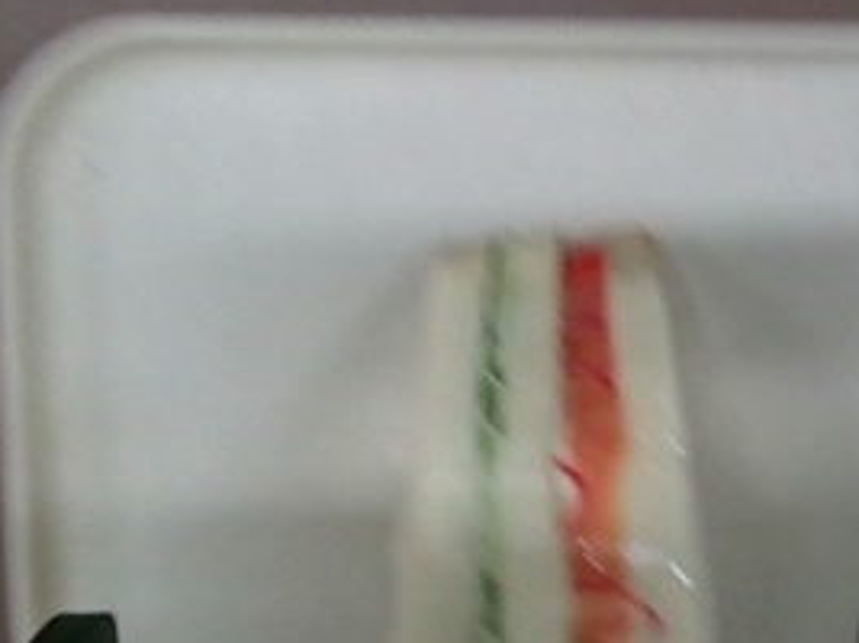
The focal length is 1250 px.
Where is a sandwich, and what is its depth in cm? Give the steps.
Location: (551, 602)
Opposite edges: (394, 611), (709, 617)
Size in pixels = √((709 - 394)² + (617 - 611)²) = 315 px
Real size ≈ 5.4 cm
Distance = focal length × real size / size in pixels = 1250 × 5.4 / 315 = 21.4 cm
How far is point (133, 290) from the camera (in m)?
0.269
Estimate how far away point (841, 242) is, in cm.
27.8
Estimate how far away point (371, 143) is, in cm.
26.8
